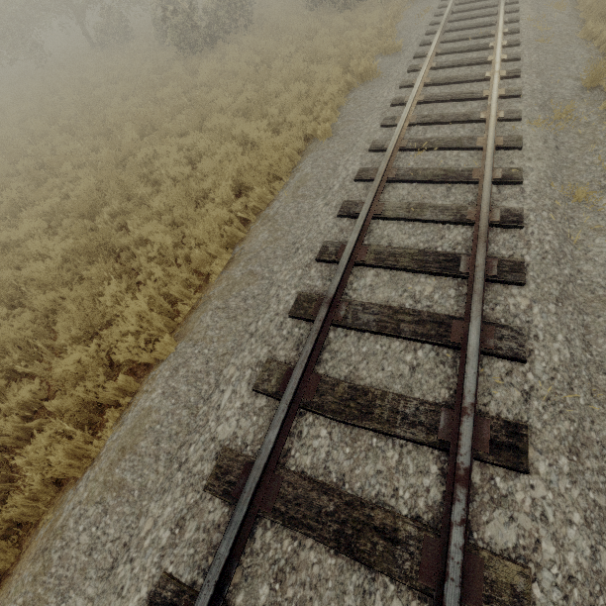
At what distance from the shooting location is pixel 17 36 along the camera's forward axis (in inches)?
855

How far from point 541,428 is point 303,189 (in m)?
5.03

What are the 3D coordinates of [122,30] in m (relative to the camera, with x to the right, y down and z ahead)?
(-12.53, -18.93, 22.42)

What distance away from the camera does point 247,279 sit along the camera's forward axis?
473 centimetres

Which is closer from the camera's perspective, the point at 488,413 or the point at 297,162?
the point at 488,413

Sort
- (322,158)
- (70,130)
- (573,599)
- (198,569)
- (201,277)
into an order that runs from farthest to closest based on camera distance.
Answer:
(70,130) > (322,158) > (201,277) > (198,569) > (573,599)

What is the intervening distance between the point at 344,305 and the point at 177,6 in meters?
23.8

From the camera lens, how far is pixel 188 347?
13.7 ft

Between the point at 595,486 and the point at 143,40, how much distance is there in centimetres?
2993

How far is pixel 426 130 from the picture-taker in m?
6.11

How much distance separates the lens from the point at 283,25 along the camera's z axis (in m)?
15.5

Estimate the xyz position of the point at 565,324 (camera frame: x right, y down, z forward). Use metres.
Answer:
(2.68, 0.22, 3.19)

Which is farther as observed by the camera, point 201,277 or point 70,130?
point 70,130

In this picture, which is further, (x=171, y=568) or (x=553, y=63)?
(x=553, y=63)

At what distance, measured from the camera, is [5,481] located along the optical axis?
4.05 m

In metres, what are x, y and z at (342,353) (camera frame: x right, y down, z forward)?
(0.43, 0.56, 3.44)

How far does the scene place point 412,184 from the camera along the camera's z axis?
5112mm

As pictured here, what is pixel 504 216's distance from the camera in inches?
164

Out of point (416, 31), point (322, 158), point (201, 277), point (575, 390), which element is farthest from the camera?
point (416, 31)

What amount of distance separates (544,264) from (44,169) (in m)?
13.3

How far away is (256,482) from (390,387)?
1.49 m

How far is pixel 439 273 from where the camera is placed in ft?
12.5

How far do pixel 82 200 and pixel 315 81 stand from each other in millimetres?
7526
